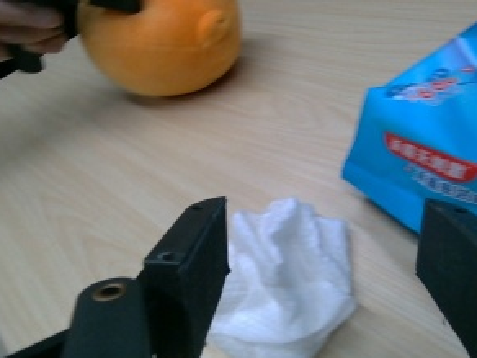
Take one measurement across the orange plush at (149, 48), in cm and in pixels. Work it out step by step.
Physical size ≈ 13.2 cm
Edge pixels: (85, 48), (239, 48)
Apparent size = 239 - 85 = 154 px
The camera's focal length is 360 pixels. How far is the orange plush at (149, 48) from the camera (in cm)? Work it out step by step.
Distance = focal length * physical size / apparent size = 360 * 13.2 / 154 = 30.9 cm
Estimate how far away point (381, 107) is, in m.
0.164
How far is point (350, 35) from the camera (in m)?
0.342
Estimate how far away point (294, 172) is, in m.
0.236
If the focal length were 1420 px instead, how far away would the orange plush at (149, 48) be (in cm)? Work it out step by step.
Distance = focal length * physical size / apparent size = 1420 * 13.2 / 154 = 121.7 cm
